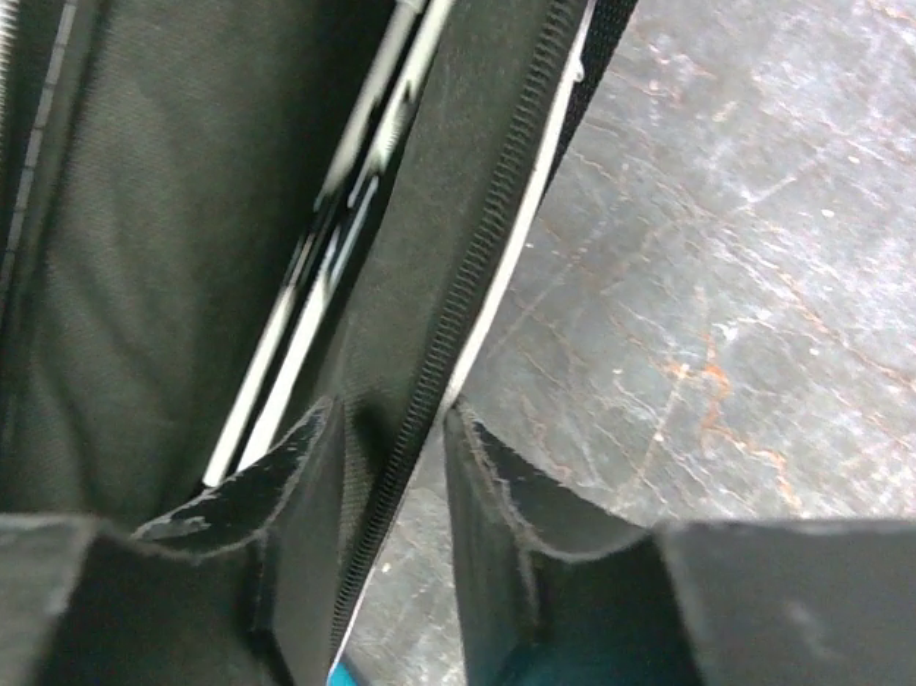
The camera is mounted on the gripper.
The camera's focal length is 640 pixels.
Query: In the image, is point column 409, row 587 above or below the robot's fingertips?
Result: below
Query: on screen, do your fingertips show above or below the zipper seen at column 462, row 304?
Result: below
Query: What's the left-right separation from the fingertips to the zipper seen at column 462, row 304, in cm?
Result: right: 1.4 cm
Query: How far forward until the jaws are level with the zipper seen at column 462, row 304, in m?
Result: 0.008 m
